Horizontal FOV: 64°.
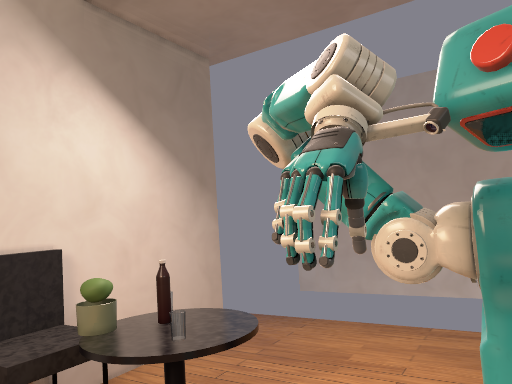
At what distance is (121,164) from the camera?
122.38 inches

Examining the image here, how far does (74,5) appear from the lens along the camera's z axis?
2884 mm

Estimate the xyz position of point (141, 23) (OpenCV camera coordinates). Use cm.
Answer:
(-93.5, -137.6, 334.2)

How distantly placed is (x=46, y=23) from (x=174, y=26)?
105.0 centimetres

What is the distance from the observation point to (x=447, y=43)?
44.2 cm

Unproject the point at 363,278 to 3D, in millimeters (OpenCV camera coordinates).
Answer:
(1396, 1123, 5318)

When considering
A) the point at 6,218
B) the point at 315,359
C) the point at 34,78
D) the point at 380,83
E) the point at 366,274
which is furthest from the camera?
the point at 366,274

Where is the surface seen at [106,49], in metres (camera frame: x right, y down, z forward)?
(-1.127, -1.074, 3.085)

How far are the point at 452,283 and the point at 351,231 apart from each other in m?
5.08

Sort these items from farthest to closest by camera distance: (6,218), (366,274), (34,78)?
(366,274) > (34,78) > (6,218)

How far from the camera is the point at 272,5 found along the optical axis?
10.466 ft

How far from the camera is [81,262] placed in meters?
2.75

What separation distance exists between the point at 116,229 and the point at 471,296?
3.95 meters

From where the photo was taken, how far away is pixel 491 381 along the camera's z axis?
1.437ft

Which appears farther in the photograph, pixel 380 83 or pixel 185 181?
pixel 185 181

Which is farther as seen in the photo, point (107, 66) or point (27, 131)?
point (107, 66)

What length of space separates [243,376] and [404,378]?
1.03m

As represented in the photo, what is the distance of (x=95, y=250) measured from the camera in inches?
112.26

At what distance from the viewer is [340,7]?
328.8 cm

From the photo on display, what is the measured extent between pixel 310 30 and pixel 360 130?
3.65 metres

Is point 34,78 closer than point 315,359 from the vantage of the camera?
Yes

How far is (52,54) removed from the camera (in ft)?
8.88

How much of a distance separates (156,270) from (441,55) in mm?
3139
